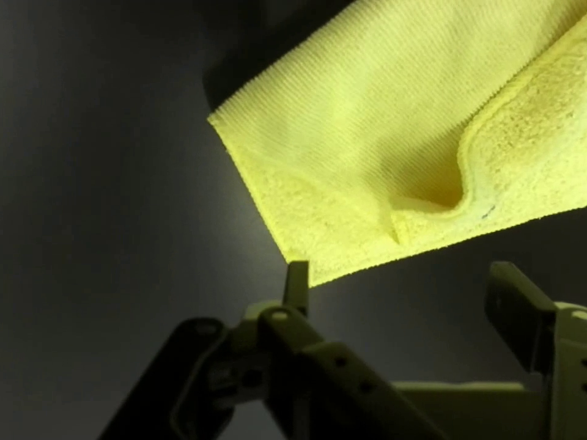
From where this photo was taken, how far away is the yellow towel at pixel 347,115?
18.7 centimetres
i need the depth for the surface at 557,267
29.5 centimetres
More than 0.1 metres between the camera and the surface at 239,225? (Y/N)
Y
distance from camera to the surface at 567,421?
7.3 centimetres
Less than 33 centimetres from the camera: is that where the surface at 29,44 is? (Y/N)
Y
